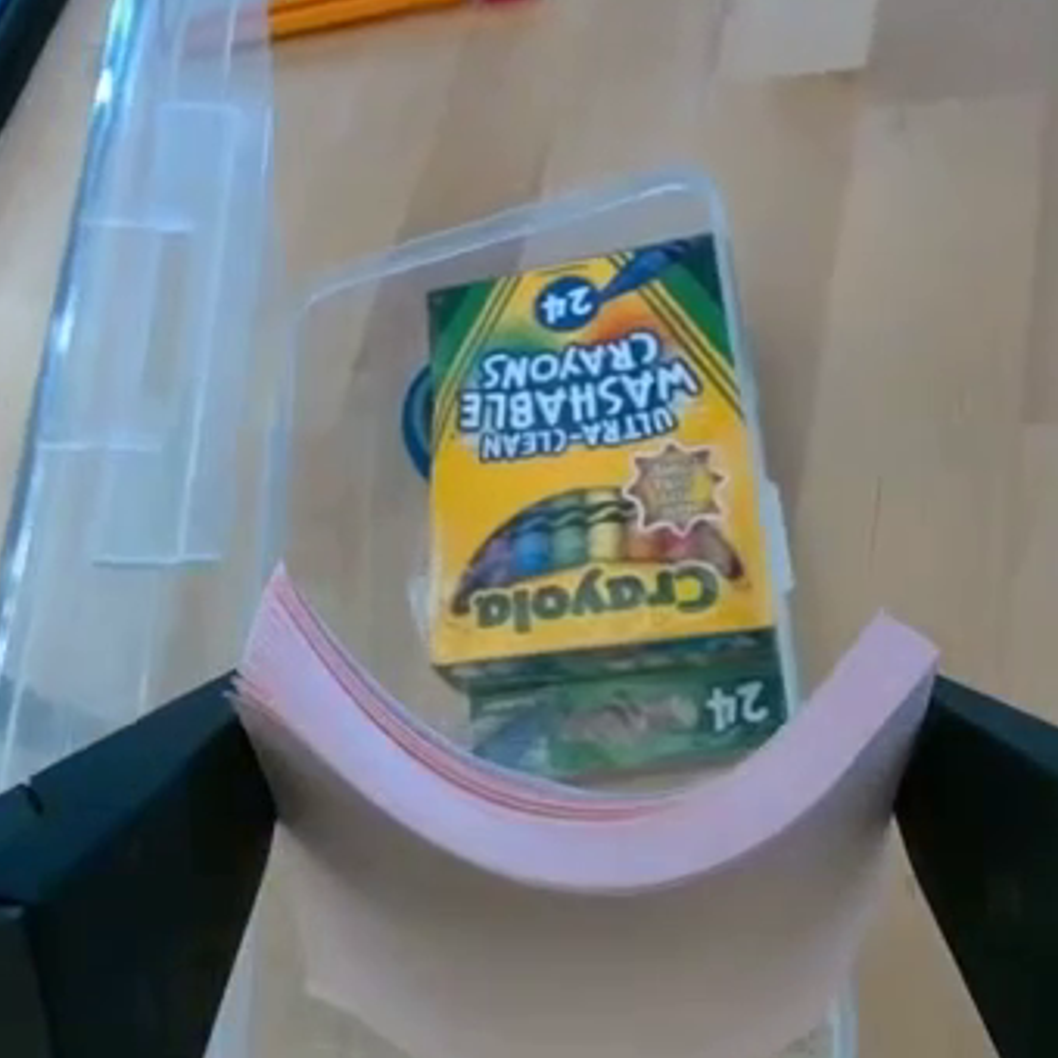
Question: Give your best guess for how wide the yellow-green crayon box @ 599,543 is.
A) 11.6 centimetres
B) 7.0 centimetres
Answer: B

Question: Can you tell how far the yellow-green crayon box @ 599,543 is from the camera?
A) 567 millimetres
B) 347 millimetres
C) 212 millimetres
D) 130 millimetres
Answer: C

